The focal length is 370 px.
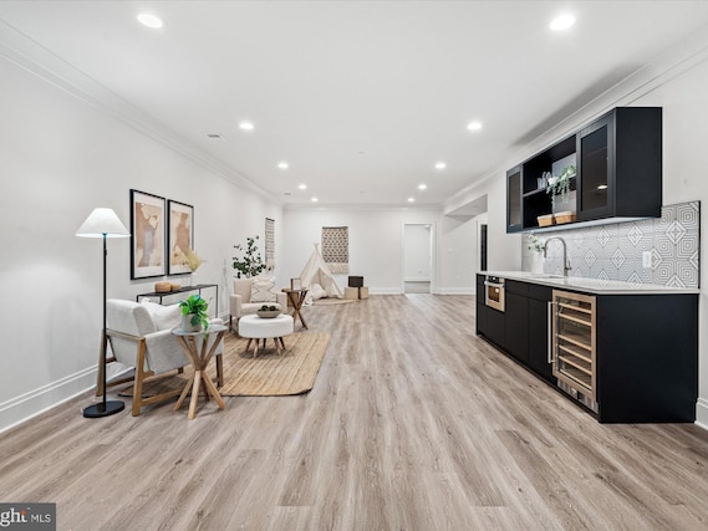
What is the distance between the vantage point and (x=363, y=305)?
29.3ft

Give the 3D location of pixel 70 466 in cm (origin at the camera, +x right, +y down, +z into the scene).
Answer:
(-161, 114, 215)

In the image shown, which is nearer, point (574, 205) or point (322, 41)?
point (322, 41)

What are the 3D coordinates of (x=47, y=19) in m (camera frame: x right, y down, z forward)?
(-1.96, -1.58, 2.45)

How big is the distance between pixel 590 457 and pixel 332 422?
165 centimetres

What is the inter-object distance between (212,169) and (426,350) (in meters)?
4.32

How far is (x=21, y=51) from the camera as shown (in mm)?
2675

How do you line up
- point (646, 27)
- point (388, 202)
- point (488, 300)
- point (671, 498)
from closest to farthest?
point (671, 498), point (646, 27), point (488, 300), point (388, 202)

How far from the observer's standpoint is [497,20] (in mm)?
2332

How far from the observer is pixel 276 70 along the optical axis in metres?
3.06

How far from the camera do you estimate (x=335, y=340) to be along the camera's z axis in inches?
210

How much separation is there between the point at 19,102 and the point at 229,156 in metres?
3.10

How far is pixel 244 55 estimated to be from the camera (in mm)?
2832

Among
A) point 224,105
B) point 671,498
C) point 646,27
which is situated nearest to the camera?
point 671,498

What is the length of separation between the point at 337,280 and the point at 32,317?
27.3ft

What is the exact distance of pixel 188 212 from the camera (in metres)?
5.23

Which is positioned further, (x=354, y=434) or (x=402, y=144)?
(x=402, y=144)

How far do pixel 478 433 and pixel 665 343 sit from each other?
1490 mm

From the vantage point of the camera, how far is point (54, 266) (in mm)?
3036

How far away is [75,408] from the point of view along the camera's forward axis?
9.82 feet

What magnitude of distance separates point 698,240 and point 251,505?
10.7 ft

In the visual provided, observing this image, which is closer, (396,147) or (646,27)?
(646,27)

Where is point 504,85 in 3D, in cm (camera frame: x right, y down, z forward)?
(136, -162, 325)
